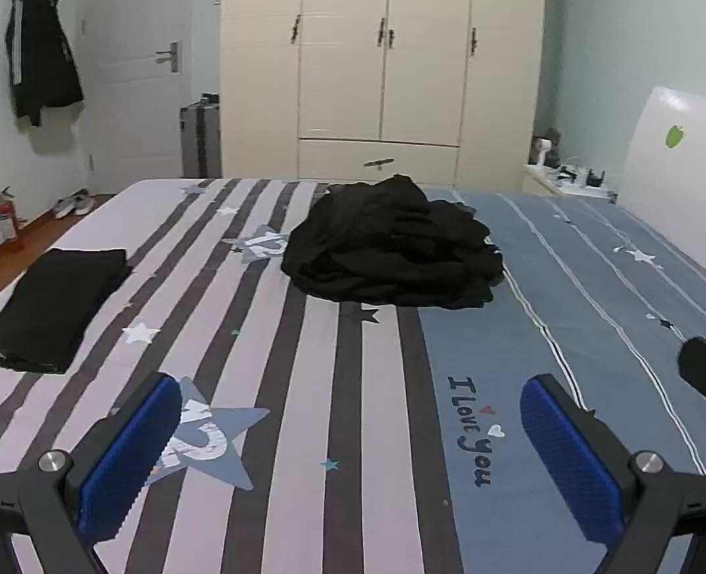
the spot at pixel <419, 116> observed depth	70.9 in
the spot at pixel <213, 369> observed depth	22.6 in
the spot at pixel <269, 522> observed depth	14.8 in
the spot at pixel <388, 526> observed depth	15.1 in
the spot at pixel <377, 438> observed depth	19.2 in
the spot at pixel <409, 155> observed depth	74.7 in
